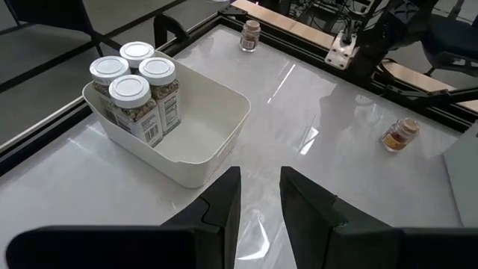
Is the white-topped spice jar at 108,67 found on the right side of the jaws from the camera's view? Answer yes or no. -> no
Up or down, in the image from the gripper's camera, to point the fingers at the white-topped spice jar at 108,67? -> up
Need the left-right offset of the white tray at 193,149 wrt the fingertips. Round it. -> 8 cm to the left
What's the distance to the white tray at 193,149 from the camera position? Round it. -> roughly 37 cm
